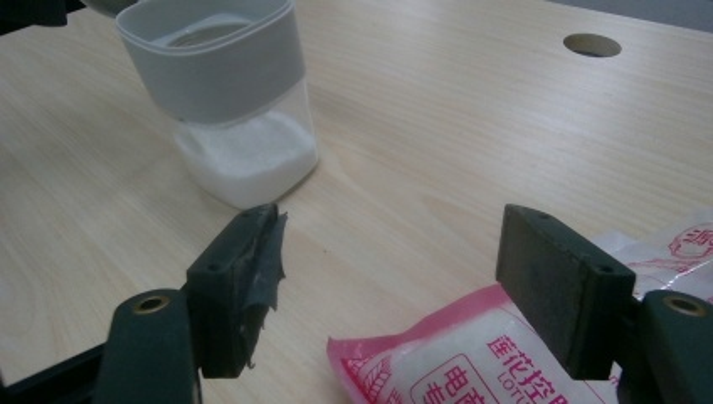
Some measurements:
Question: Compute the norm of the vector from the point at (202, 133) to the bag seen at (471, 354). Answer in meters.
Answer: 0.156 m

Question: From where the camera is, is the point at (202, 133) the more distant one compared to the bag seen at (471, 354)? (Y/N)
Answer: Y

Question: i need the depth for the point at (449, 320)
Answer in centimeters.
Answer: 14.4 cm

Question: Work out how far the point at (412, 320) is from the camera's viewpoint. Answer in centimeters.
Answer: 17.6 cm

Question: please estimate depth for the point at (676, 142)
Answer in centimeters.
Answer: 25.1 cm

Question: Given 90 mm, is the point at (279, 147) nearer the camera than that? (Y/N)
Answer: N

